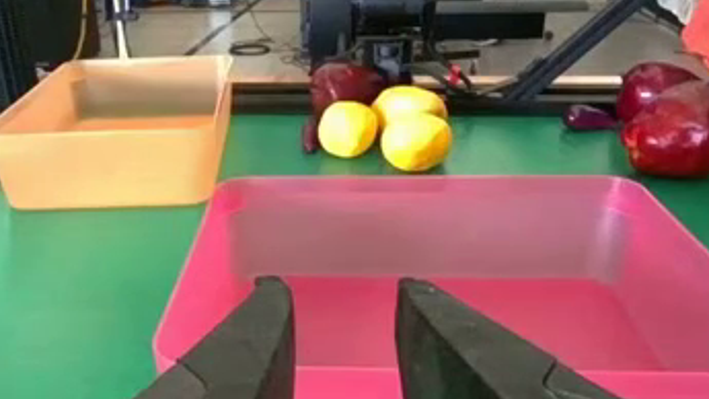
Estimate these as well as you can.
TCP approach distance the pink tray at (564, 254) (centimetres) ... 28.6
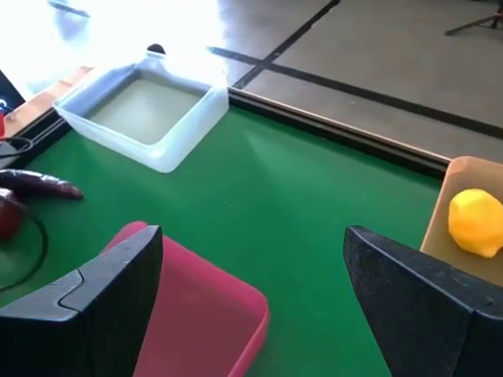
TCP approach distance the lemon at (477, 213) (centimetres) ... 20.9
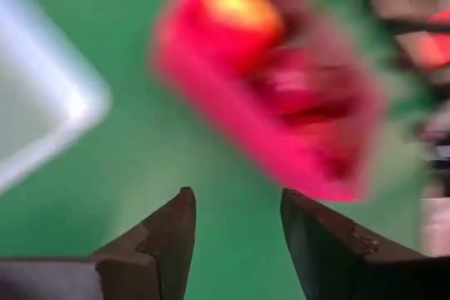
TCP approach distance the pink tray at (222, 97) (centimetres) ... 15.2
